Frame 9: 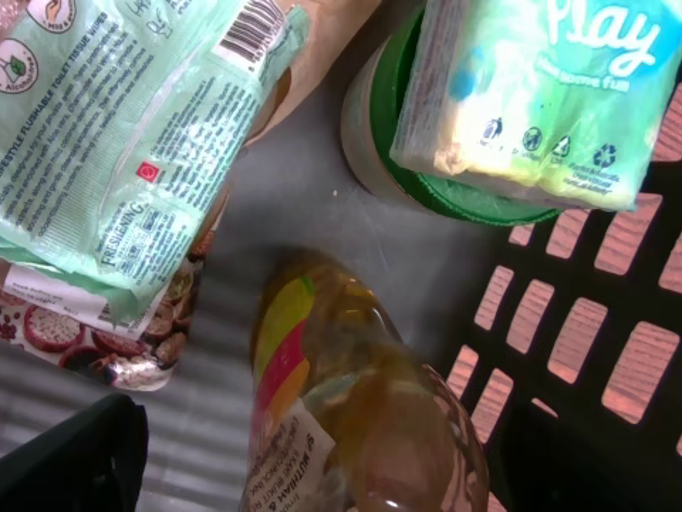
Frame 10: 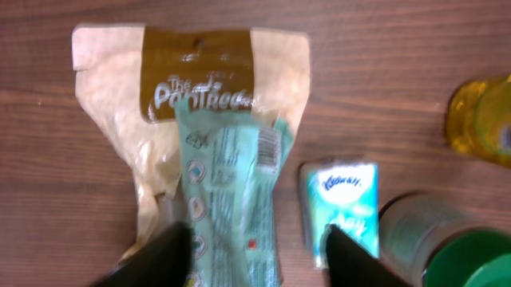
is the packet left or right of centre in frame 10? Right
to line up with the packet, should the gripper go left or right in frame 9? Right
